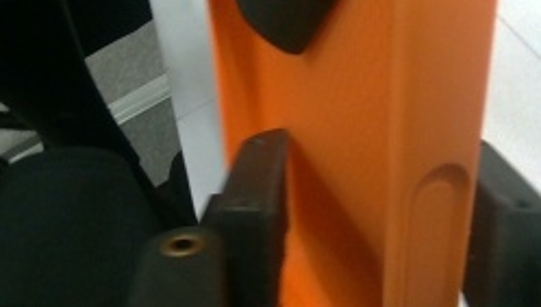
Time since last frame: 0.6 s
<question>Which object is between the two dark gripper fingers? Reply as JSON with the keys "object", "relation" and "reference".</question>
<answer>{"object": "large plastic object", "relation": "between", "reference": "gripper fingers"}</answer>
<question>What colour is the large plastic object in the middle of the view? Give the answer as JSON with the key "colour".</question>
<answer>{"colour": "orange"}</answer>
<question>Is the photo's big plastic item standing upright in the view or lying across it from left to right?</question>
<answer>It runs up and down the view rather than lying across it.</answer>
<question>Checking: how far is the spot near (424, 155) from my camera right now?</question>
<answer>0.057 m</answer>
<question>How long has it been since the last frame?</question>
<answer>It has been 0.6 s since the last frame.</answer>
